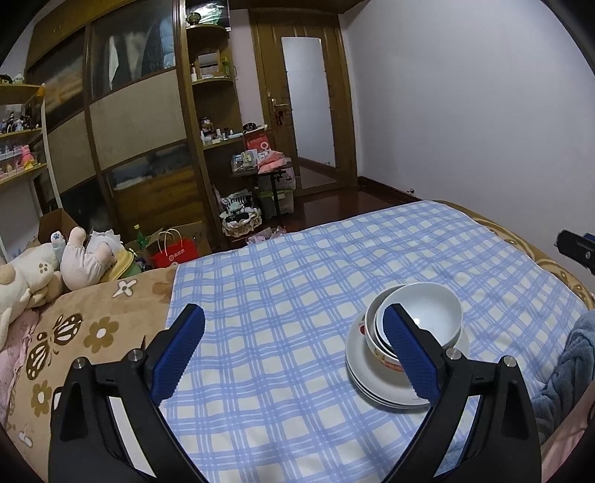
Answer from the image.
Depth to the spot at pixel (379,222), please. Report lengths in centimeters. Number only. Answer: 63.8
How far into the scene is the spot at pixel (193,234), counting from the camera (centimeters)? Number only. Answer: 123.8
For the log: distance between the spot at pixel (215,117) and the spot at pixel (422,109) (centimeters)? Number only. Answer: 154.0
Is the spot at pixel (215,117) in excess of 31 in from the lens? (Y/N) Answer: Y
